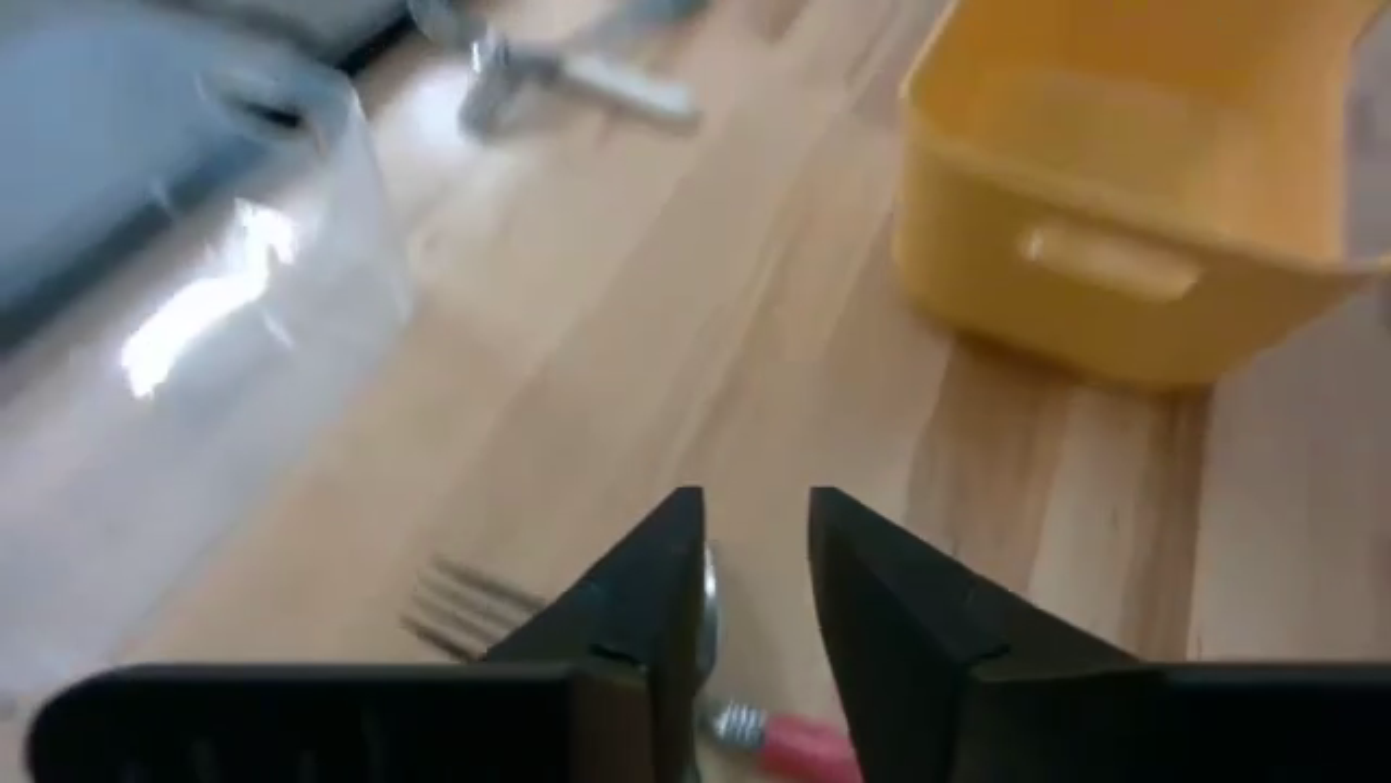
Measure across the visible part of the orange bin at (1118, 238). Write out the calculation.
Real size ≈ 14.6 cm
Opposite edges: (903, 193), (1342, 193)
Apparent size = 1342 - 903 = 439 px
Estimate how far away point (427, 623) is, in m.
0.21
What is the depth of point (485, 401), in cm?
24.9
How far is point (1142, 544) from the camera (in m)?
0.22
